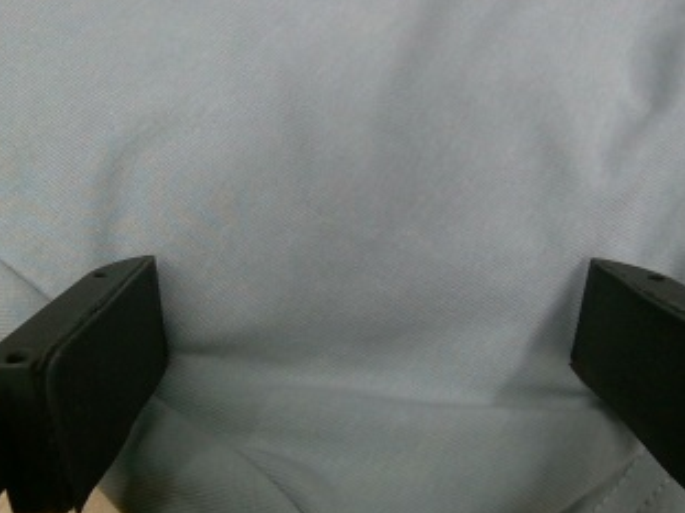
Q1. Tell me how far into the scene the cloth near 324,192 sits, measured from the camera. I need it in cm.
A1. ~11.2 centimetres

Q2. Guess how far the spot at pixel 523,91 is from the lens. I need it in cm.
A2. ~12.1 centimetres

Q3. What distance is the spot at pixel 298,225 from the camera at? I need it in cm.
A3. ~11.0 centimetres

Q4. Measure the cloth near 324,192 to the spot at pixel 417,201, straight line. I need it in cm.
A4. ~2.2 centimetres

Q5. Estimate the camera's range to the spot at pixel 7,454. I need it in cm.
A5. ~5.9 centimetres

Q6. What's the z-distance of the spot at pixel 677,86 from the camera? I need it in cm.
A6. ~12.4 centimetres

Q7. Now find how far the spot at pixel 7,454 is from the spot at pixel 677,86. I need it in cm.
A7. ~15.9 centimetres

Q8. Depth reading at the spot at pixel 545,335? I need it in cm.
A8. ~9.6 centimetres

